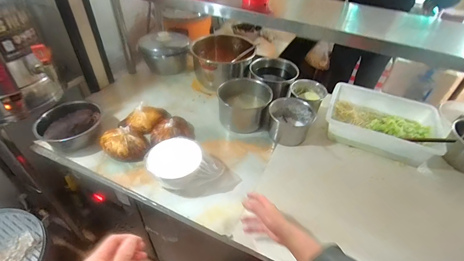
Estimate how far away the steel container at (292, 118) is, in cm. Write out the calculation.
Edge pixels: (292, 97), (292, 146)
True span ≈ 17.8 cm
Span in pixels = 146 − 97 = 49 px
Focal length ≈ 260 px
Distance = focal length × true span ÷ span in pixels = 260 × 17.8 ÷ 49 = 94.4 cm
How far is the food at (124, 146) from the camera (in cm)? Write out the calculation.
Edge pixels: (100, 144), (149, 144)
True span ≈ 16.4 cm
Span in pixels = 149 − 100 = 49 px
Distance = focal length × true span ÷ span in pixels = 260 × 16.4 ÷ 49 = 87.0 cm
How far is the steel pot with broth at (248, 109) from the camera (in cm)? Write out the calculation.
Edge pixels: (216, 95), (273, 95)
True span ≈ 21.1 cm
Span in pixels = 273 − 216 = 57 px
Distance = focal length × true span ÷ span in pixels = 260 × 21.1 ÷ 57 = 96.2 cm
